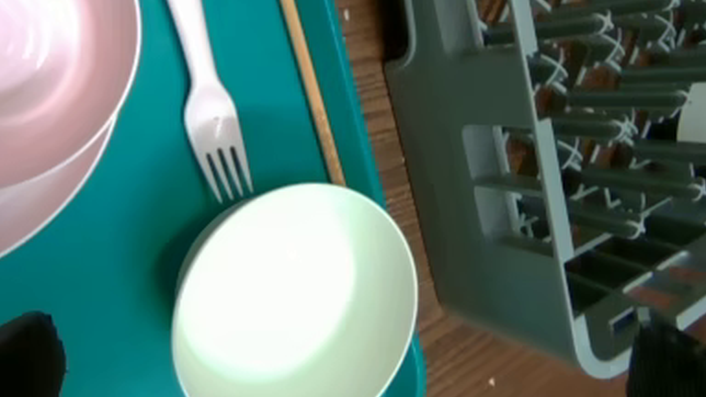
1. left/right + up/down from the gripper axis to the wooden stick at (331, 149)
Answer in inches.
The gripper should go 0.3 in to the left and 2.9 in down.
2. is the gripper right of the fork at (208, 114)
Yep.
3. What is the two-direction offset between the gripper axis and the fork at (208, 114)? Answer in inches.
Aligning the claw with the fork at (208, 114) in the gripper's own frame takes 2.5 in to the left and 1.7 in down.
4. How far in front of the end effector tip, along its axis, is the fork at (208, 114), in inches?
About 7.2 in.
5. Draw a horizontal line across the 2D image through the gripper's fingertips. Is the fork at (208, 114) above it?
Yep.
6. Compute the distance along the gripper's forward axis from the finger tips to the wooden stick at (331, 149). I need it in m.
0.207 m more.
